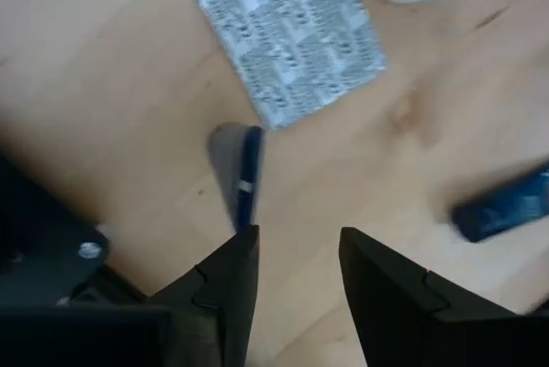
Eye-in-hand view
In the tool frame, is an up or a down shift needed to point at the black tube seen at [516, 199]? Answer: down
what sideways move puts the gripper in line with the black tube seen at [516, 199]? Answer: right: 16.2 centimeters
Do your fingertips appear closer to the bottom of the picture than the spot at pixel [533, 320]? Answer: no
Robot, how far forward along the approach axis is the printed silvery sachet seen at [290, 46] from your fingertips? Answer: ~11.5 centimeters
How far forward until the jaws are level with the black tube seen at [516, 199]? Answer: ~11.9 centimeters
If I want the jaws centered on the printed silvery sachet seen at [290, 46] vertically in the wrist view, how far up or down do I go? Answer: up: 6.1 centimeters
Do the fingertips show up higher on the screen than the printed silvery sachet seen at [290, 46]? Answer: no
